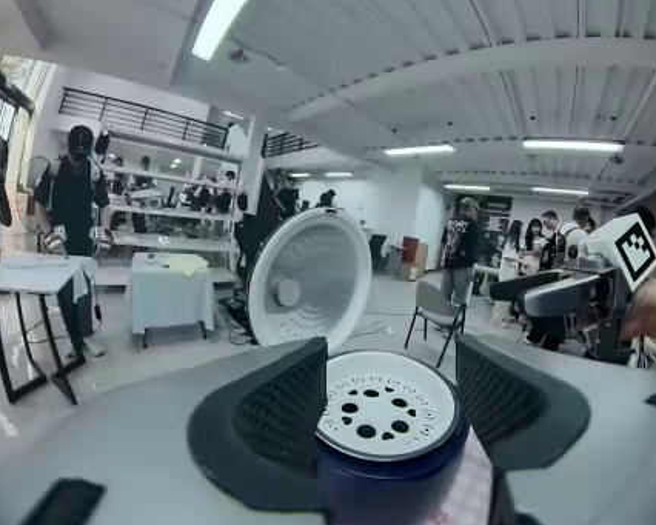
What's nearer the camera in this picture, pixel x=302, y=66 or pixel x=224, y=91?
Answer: pixel x=302, y=66
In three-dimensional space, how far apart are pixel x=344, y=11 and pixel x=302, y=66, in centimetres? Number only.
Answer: 103
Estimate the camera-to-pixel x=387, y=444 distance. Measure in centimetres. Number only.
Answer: 28
